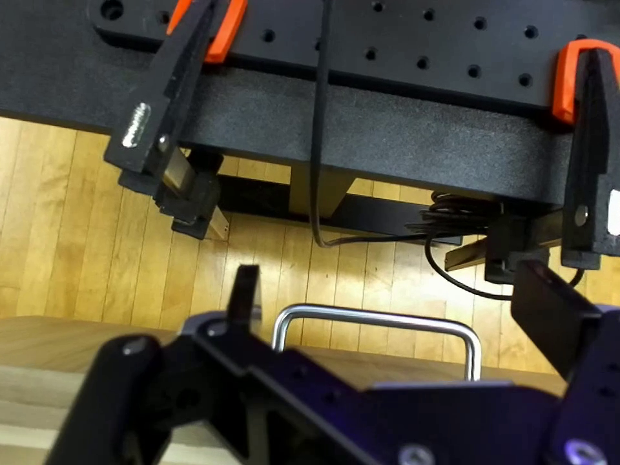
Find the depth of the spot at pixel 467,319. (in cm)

about 99.7cm

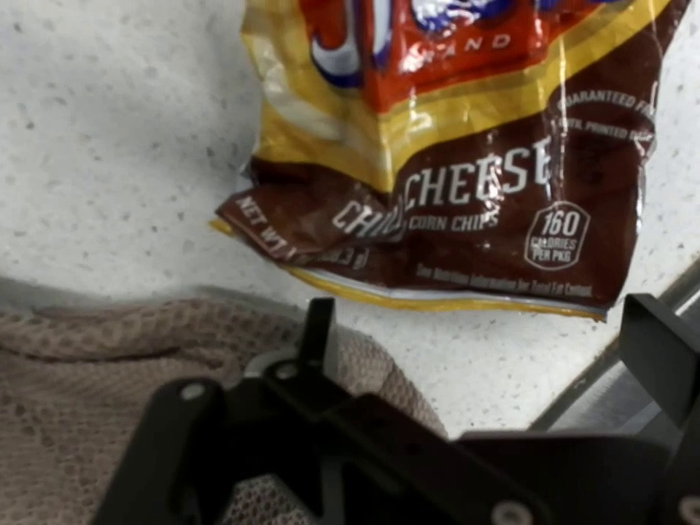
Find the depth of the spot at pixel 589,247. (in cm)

about 15.2cm

